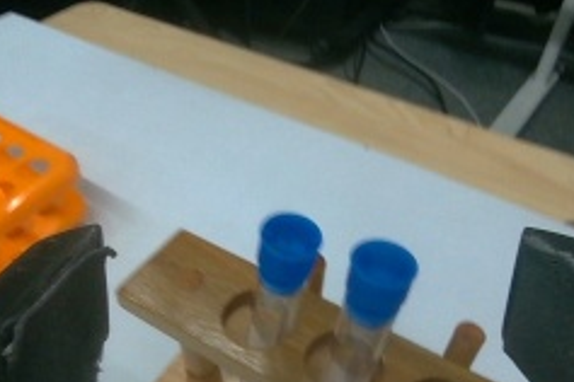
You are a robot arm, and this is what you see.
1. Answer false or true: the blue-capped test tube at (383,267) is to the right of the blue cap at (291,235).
True
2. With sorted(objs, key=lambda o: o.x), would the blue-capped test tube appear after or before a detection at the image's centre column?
After
